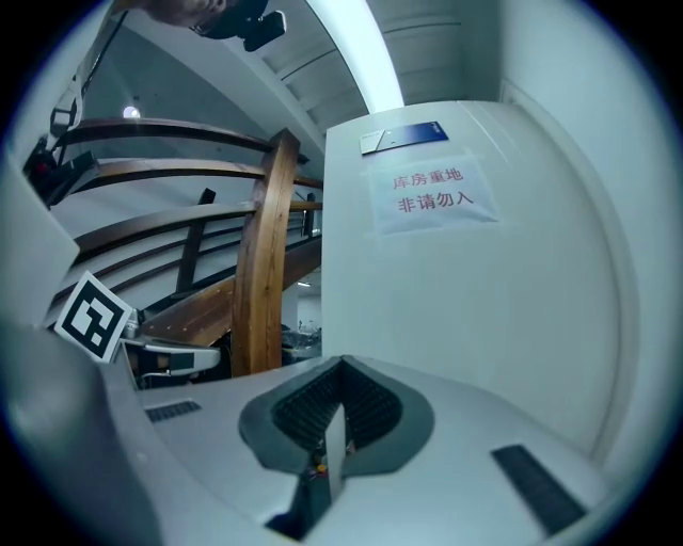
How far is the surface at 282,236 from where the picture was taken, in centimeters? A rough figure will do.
~69 cm.
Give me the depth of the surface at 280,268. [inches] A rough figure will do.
~26 in.
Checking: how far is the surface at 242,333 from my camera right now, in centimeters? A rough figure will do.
~52 cm.
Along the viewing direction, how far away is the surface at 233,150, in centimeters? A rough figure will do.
~153 cm.
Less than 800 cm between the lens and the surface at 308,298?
Yes.
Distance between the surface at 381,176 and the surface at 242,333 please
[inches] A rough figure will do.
~27 in.
